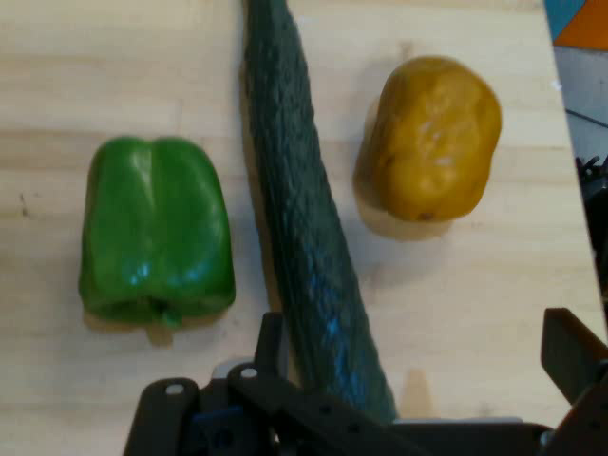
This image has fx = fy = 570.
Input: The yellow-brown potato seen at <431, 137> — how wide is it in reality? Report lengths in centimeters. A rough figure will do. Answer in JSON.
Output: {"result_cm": 6}
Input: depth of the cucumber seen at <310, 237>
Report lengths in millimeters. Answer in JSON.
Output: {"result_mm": 263}
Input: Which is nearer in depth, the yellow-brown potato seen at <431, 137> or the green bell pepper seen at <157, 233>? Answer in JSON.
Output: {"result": "green bell pepper"}
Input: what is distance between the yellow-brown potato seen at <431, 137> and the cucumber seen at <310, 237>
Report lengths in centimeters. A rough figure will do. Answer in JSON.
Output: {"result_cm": 7}
